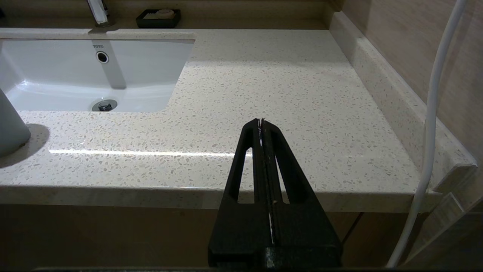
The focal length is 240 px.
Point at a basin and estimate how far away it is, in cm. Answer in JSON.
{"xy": [75, 64], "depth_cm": 53.8}
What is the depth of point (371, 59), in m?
0.336
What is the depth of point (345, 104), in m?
0.319
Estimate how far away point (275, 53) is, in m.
0.433
